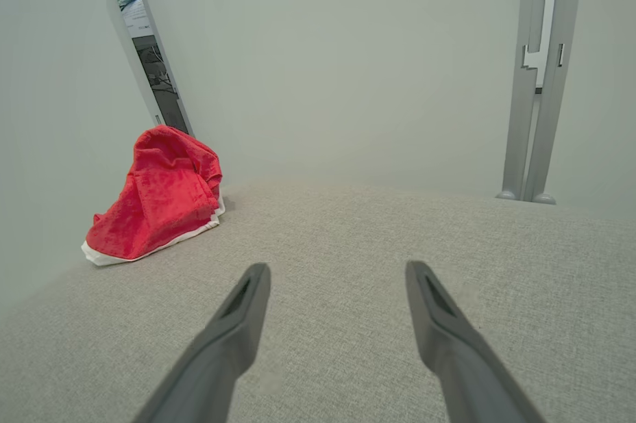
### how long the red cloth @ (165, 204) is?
18.2 cm

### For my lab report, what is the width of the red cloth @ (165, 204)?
10.7 cm

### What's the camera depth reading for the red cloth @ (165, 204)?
43.1 cm

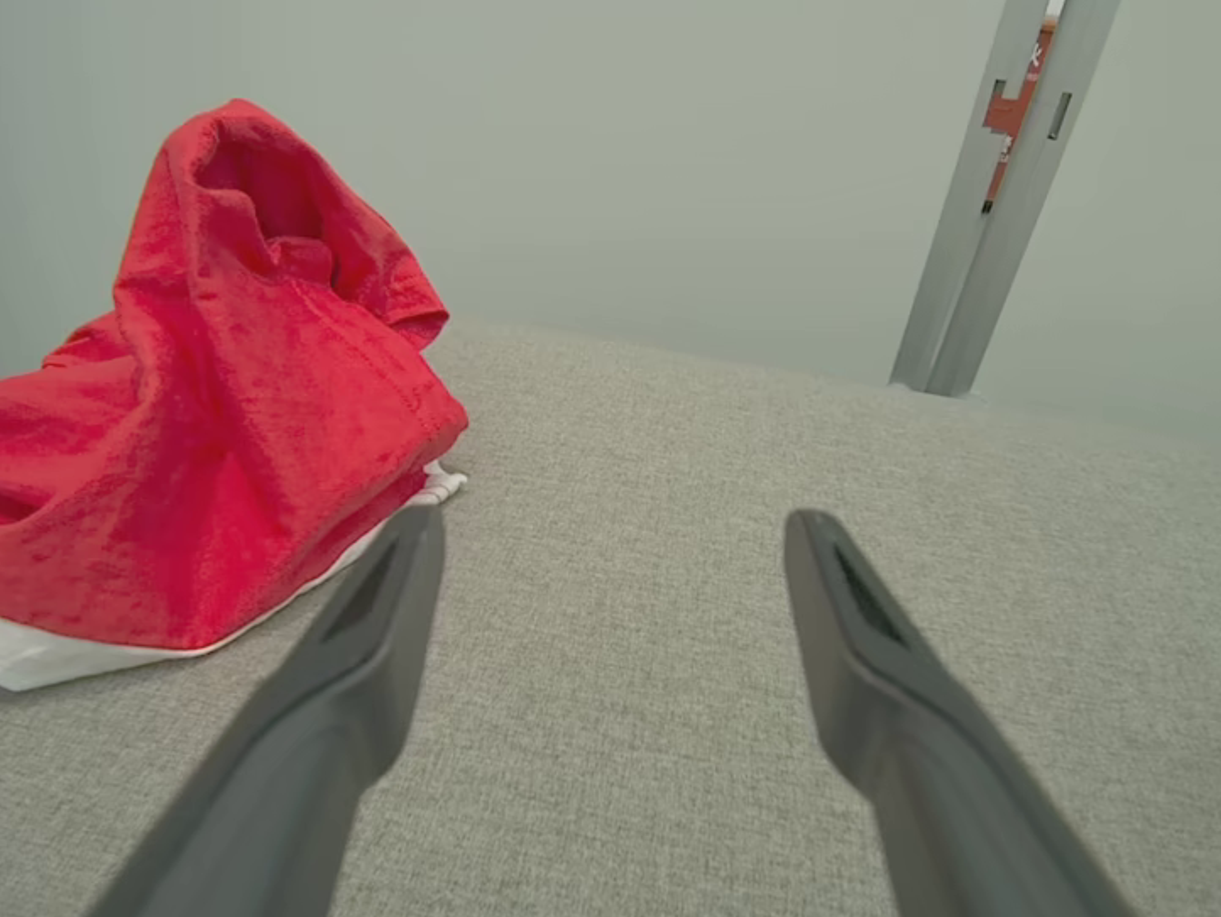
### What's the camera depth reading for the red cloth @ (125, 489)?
22.4 cm

